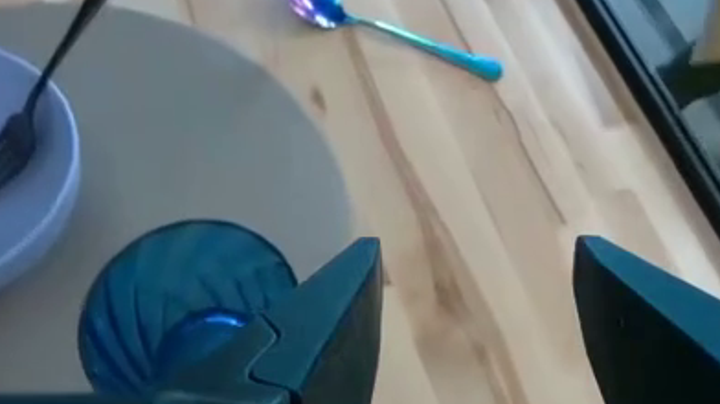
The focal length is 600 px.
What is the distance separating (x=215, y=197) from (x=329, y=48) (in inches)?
6.11

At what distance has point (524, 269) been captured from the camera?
1.380 feet

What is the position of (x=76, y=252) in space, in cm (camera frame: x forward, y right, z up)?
(38.3, -16.8, -2.9)

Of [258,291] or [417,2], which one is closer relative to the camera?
[258,291]

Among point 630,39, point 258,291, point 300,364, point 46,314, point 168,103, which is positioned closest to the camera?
point 300,364

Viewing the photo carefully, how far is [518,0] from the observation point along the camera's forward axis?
0.538 metres

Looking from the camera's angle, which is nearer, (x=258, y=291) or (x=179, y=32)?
(x=258, y=291)

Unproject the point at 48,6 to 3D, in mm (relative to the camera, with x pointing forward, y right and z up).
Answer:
(457, -226, 144)

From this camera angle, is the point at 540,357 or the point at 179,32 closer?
the point at 540,357

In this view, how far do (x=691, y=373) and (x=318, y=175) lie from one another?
36.8cm

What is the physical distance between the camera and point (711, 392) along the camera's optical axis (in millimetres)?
65

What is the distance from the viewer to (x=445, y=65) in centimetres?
49.1

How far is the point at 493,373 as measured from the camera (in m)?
0.386

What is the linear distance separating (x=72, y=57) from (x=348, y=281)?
423mm

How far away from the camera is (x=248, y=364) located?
0.213ft

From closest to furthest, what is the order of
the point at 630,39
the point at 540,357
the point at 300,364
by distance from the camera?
the point at 300,364 → the point at 540,357 → the point at 630,39

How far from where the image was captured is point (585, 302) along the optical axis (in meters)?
0.104

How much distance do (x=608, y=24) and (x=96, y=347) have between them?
481 millimetres

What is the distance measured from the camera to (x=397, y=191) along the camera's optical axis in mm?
433

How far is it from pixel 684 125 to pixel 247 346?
20.06 inches

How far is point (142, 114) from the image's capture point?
0.430 m

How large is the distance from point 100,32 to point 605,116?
40.5 centimetres

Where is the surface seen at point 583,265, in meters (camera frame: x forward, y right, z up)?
(0.105, 0.041, -0.012)
